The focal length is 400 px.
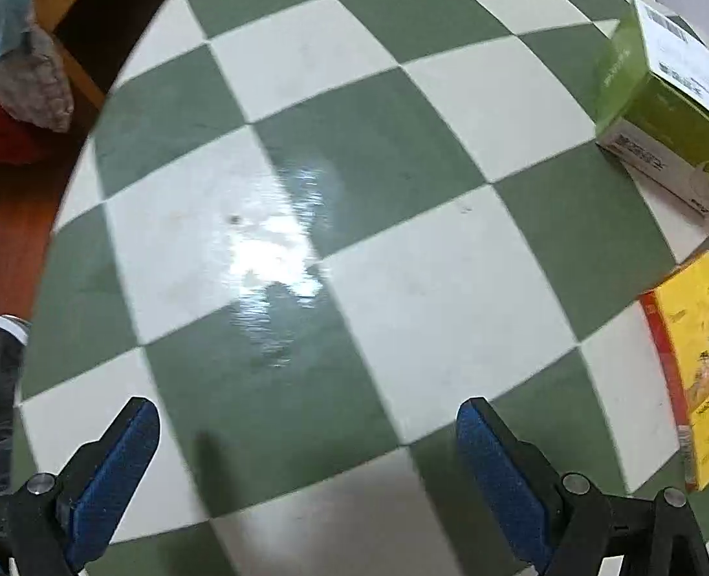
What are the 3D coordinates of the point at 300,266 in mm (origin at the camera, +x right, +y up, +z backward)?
(-20, 8, -148)

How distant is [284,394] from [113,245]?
10.0cm

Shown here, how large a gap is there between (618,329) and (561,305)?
0.031 metres

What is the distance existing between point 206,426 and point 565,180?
0.593 feet

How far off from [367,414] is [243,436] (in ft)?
0.150

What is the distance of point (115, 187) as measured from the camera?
0.518 feet

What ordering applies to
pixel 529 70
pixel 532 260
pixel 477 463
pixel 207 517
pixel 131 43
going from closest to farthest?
pixel 477 463 < pixel 207 517 < pixel 532 260 < pixel 529 70 < pixel 131 43

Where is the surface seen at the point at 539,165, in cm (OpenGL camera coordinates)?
(8.4, 5.3, -15.8)

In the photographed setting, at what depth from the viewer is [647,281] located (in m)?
0.144

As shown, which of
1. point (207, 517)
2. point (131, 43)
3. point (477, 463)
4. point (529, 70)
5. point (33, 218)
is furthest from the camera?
point (131, 43)

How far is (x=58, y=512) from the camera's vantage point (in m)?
0.054

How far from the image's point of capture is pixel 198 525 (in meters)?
0.124

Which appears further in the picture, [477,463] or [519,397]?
[519,397]

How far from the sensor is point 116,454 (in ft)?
0.250

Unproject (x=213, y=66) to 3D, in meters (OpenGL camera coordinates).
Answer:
(-0.070, 0.116, -0.174)

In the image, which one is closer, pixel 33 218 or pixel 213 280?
pixel 213 280

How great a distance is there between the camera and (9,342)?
1.103ft

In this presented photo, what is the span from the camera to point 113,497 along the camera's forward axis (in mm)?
71

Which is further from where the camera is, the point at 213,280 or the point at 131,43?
the point at 131,43

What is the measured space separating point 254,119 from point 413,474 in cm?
16.1

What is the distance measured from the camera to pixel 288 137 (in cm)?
16.2

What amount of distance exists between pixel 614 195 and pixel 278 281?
15.8 centimetres

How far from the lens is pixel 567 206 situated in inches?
6.01
